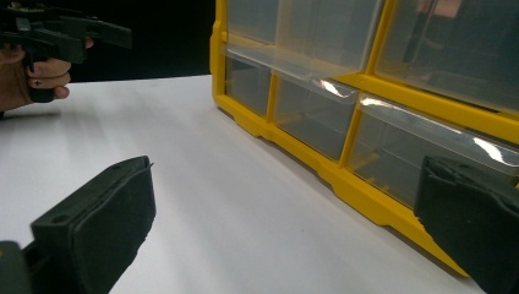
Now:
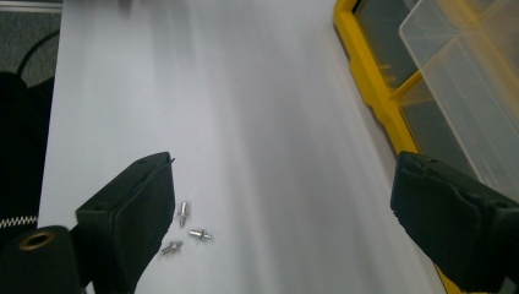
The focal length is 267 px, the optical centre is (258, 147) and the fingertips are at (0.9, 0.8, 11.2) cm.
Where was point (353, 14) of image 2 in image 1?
[225, 94]
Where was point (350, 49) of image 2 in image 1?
[231, 111]
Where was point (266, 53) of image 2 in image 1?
[167, 128]
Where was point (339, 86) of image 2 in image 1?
[232, 133]
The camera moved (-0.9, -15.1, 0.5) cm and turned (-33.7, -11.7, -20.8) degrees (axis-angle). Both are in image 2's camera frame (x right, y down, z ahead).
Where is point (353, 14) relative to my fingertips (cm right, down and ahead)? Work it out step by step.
Match in image 1: (225, 94)
Lens distortion: small
Corrected for the turn = (225, 94) rotated by (33.7, 11.7, 20.8) degrees = (345, -118)
Disparity in y = -118 - 14 = -132 px
Pixels from centre = -118 - 147 = -265 px
Depth = (focal length * move down - pixels from centre * move ahead) / disparity = (267 * (-15.1) - (-265) * 0.5) / (-132) = (-4031.7 - (-132.5)) / (-132) = -3899.2 / (-132) = 29.5 cm
Right of the camera ≈ 10.6 cm
Down from the camera ≈ -14.9 cm
Offset = (right, down, depth) - fingertips = (10.6, -14.9, 29.5) - (0.9, 0.8, 11.2) = (9.7, -15.7, 18.3) cm
Between the fingers? no
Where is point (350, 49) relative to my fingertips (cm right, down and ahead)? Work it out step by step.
Match in image 1: (231, 111)
Lens distortion: small
Corrected for the turn = (231, 111) rotated by (33.7, 11.7, 20.8) degrees = (342, -85)
Disparity in y = -85 - 49 = -134 px
Pixels from centre = -85 - 147 = -232 px
Depth = (focal length * move down - pixels from centre * move ahead) / disparity = (267 * (-15.1) - (-232) * 0.5) / (-134) = (-4031.7 - (-116)) / (-134) = -3915.7 / (-134) = 29.2 cm
Right of the camera ≈ 10.2 cm
Down from the camera ≈ -10.8 cm
Offset = (right, down, depth) - fingertips = (10.2, -10.8, 29.2) - (0.9, 0.8, 11.2) = (9.3, -11.6, 18.0) cm
Between the fingers? no
